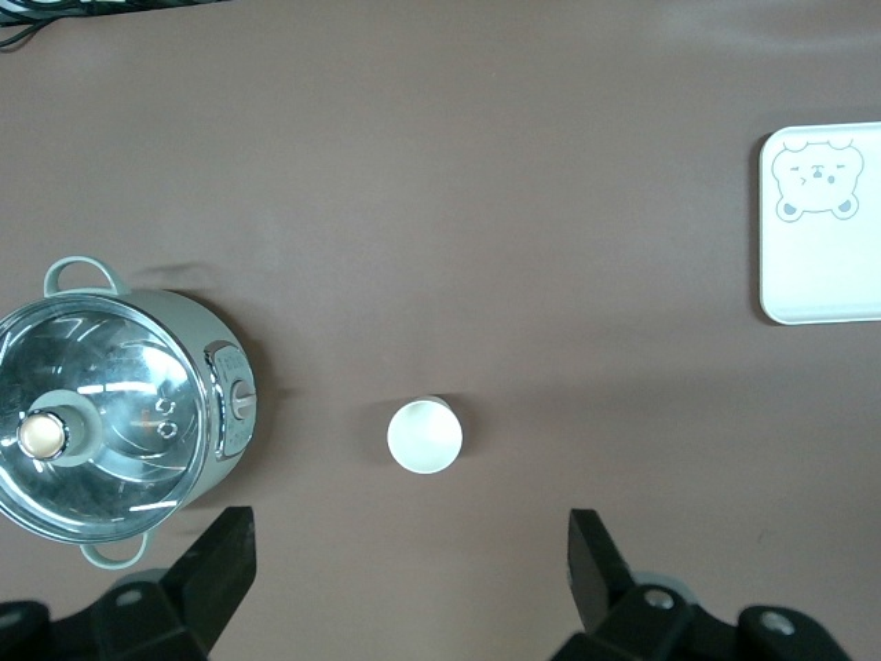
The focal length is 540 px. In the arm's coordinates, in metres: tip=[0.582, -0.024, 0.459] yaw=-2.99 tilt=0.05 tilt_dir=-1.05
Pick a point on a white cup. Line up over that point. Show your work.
White cup: pixel (423, 427)
Where the gripper would land: (444, 372)
Gap right in the image ≈ -0.021 m
Gap up in the image ≈ -0.048 m
Image right, in the arm's axes = (cos(yaw), sin(yaw)) = (cos(-2.99), sin(-2.99)) = (-0.989, -0.151)
Image up, in the arm's axes = (-sin(yaw), cos(yaw)) = (0.151, -0.989)
Move = gap right × image right + gap up × image up = -0.021 × (-0.989, -0.151) + (-0.048) × (0.151, -0.989) = (0.014, 0.051) m
New position = tip + move = (0.582, -0.024) + (0.014, 0.051) = (0.596, 0.027) m
Distance to move = √(0.014² + 0.051²) = 0.053 m
Lined up already (within 0.02 m)? 0.053 ≥ 0.02, so no
